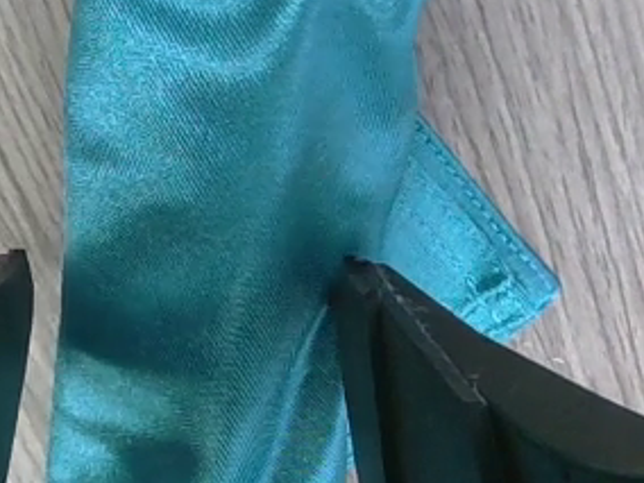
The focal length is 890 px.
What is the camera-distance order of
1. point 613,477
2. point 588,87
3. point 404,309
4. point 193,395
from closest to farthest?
1. point 613,477
2. point 404,309
3. point 193,395
4. point 588,87

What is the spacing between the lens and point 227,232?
0.136 m

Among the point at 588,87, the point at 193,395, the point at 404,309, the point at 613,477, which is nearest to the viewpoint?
the point at 613,477

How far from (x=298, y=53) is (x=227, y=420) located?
0.060 metres

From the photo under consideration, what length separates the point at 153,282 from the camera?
0.137 m

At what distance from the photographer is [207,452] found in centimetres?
14.5

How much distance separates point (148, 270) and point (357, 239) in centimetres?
3.5

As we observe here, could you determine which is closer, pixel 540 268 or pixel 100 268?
pixel 100 268

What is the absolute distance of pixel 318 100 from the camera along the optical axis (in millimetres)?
134

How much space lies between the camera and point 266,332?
0.143 meters

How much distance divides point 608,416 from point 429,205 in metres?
0.082

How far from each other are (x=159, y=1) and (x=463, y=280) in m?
0.082

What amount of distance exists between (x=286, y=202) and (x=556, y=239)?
6.3 cm

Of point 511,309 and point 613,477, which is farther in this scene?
point 511,309

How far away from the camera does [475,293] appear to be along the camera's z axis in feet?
0.578

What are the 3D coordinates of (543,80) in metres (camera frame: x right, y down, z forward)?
(0.039, -0.029, 0.163)

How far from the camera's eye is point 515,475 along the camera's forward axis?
3.02 inches

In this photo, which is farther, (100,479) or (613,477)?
(100,479)

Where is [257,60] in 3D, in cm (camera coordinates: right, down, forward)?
(-1.0, -2.6, 12.8)

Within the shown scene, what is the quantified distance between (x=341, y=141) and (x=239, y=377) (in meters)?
0.041

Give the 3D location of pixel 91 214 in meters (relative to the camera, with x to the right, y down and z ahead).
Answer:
(-0.036, -0.004, 0.135)

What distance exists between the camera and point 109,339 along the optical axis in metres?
0.141

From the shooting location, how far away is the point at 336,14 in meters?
0.130
